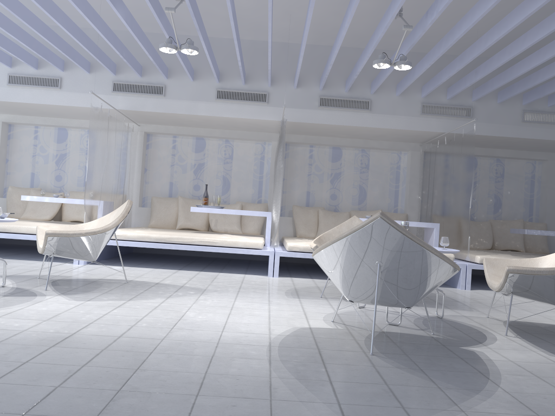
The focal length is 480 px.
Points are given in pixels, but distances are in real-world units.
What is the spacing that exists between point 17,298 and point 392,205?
5765 mm

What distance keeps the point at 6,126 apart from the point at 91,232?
495 cm

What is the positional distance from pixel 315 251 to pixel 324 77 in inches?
141

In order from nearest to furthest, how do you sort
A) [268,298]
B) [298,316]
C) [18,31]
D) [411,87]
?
[298,316], [268,298], [18,31], [411,87]

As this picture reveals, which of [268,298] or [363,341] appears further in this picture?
[268,298]

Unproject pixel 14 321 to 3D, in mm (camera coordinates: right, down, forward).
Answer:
(-1484, 642, 2717)

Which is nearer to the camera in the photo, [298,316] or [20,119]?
[298,316]

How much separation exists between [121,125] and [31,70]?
1.38 metres

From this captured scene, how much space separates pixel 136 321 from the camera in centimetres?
291

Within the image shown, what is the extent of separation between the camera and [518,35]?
5808 mm

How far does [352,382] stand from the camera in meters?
2.06

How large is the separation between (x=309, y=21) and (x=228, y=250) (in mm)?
2590

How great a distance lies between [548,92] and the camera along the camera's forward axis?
599 cm

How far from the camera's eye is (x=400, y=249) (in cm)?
260

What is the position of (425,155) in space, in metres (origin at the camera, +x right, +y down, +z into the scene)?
(2.24, -0.79, 7.29)

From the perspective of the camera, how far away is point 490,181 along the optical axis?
7.79 metres

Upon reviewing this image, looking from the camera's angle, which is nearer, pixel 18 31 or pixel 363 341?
pixel 363 341

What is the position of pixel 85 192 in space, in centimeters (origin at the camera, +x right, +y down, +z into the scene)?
(-219, -18, 547)

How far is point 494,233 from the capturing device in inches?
294

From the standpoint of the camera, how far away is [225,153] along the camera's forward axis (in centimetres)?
771

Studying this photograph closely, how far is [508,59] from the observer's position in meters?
4.90

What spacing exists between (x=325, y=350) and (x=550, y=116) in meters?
5.72

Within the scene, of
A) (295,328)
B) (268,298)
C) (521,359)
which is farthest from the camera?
(268,298)
